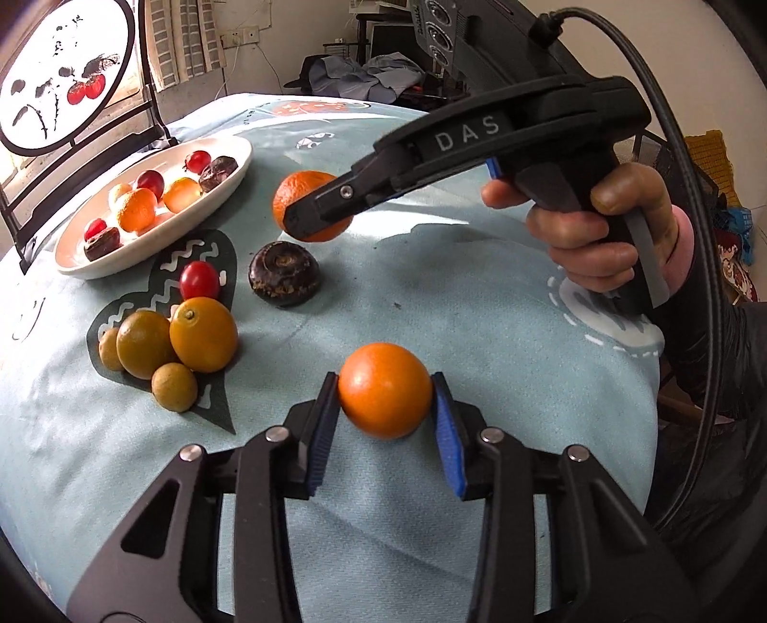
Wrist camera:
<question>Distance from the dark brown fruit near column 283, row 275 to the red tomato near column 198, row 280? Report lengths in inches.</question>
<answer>2.2in.</answer>
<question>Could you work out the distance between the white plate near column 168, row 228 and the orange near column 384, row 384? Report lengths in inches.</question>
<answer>7.4in.</answer>
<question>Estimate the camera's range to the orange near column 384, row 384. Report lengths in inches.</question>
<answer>3.8in.</answer>
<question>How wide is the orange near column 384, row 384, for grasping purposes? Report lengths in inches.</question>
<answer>1.4in.</answer>
